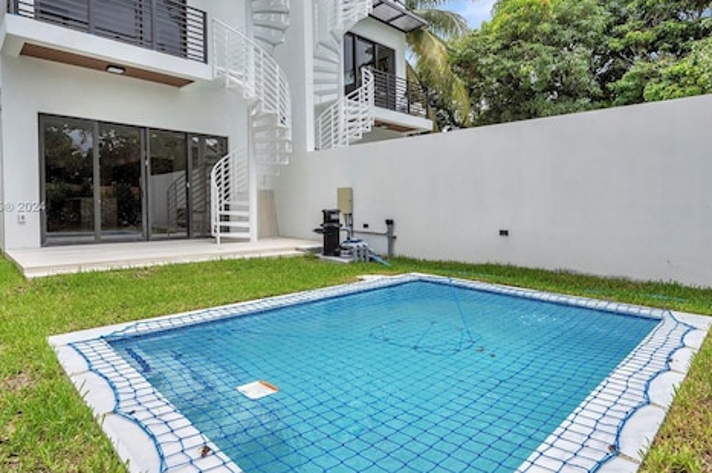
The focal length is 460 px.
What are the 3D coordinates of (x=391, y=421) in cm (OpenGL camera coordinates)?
(19, -102, -261)

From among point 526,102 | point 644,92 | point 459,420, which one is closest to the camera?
point 459,420

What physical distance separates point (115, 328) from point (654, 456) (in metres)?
3.70

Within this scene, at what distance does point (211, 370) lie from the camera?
3.29m

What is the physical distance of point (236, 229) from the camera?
1023 centimetres

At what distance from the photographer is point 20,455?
1.96 m

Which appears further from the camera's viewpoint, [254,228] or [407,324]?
[254,228]

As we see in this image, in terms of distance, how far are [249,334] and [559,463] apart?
8.96ft

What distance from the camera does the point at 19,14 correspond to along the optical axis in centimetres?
651

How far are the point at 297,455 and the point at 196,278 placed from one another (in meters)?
4.29

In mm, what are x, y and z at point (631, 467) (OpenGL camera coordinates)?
(1114, -932, -1970)

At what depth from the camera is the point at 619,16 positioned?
14.3 m

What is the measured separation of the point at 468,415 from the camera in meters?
2.70

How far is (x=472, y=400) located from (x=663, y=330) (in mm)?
2116

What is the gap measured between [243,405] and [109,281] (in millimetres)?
3868

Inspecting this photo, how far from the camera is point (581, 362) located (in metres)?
3.52

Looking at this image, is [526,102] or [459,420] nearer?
[459,420]

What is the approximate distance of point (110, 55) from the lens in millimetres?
7291

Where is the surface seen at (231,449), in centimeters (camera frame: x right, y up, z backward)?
(-60, -102, -226)

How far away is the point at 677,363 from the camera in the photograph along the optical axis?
315 cm

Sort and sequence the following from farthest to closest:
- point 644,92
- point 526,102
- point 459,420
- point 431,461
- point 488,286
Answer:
point 526,102, point 644,92, point 488,286, point 459,420, point 431,461

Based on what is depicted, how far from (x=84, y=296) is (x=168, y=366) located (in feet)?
7.42

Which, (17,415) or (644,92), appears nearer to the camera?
(17,415)
